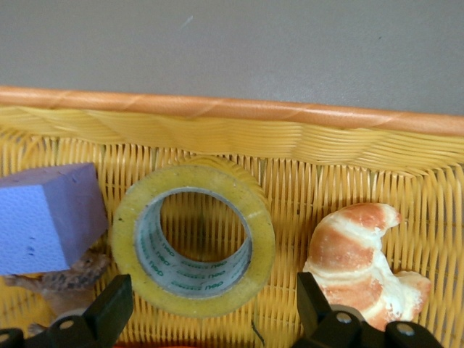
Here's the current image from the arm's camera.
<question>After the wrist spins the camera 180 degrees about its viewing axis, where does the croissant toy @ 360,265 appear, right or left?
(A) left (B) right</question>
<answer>A</answer>
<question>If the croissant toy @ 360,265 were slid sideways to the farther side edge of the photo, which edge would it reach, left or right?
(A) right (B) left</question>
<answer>B</answer>
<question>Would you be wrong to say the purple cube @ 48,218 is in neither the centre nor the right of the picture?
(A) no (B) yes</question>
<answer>A</answer>
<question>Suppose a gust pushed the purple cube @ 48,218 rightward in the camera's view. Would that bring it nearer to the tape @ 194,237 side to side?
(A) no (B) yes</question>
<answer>B</answer>
